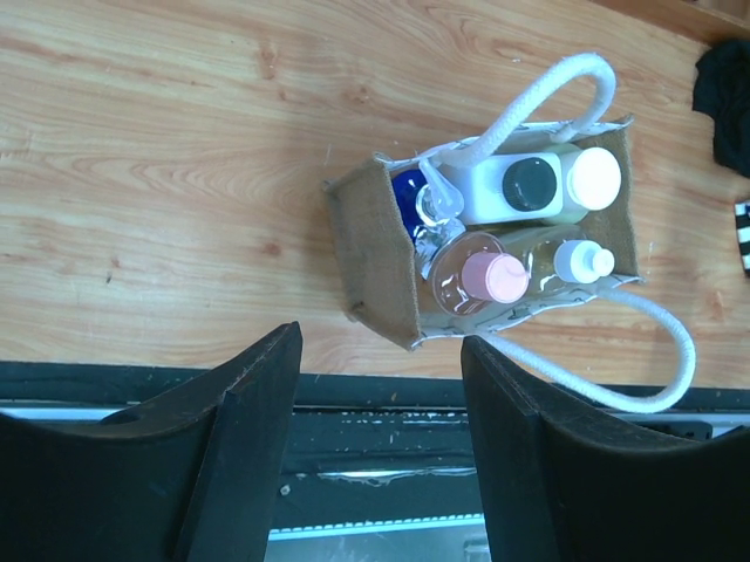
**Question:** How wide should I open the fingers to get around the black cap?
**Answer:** 38 millimetres

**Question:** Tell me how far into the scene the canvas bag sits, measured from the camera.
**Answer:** 356 millimetres

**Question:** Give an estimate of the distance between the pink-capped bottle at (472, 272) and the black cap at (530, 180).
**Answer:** 75 millimetres

